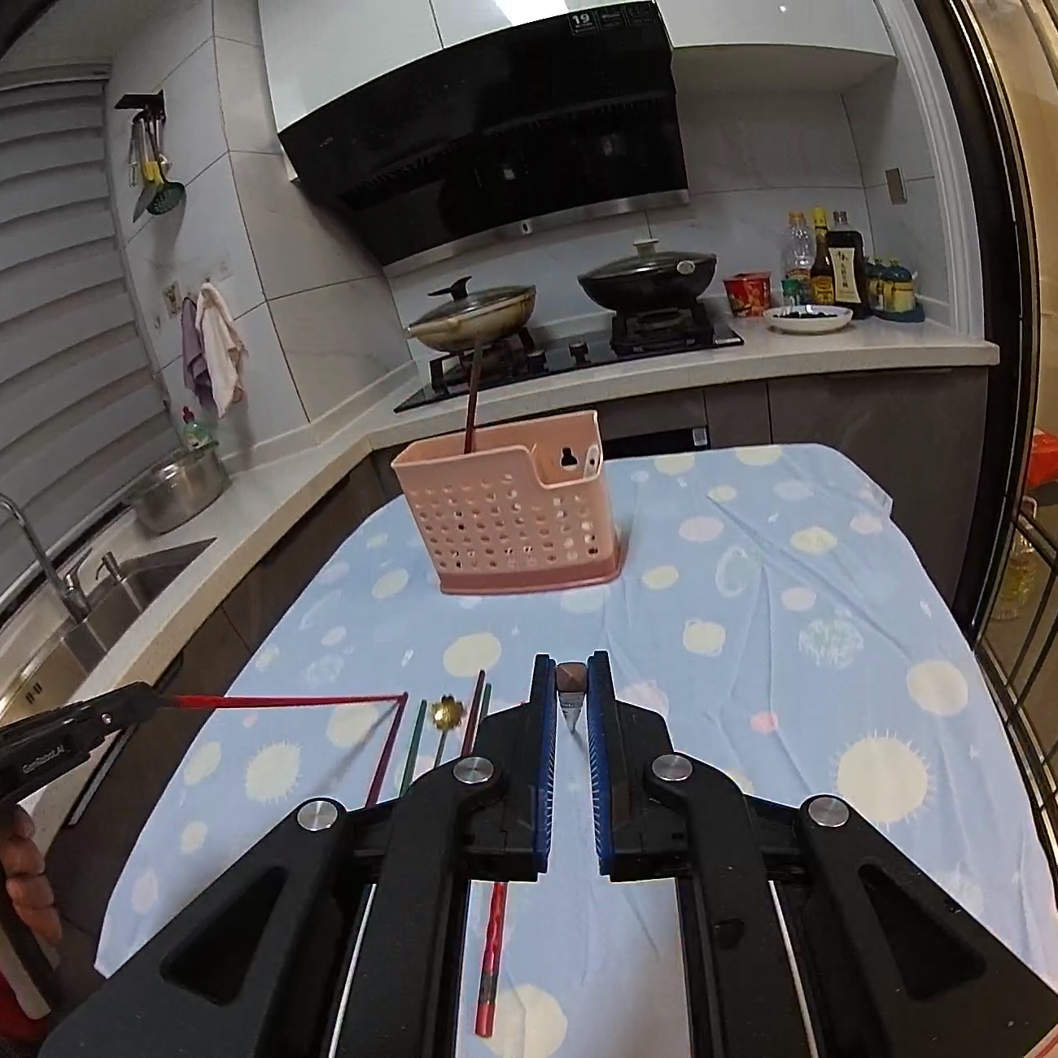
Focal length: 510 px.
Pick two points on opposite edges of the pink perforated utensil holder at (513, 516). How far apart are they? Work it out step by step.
True size ≈ 16.0 cm
Edge pixels: (491, 426), (521, 591)
Apparent size = √((521 − 491)² + (591 − 426)²) = 168 px
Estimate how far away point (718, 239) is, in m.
1.172
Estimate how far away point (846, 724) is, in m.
0.279
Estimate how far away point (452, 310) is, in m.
1.041
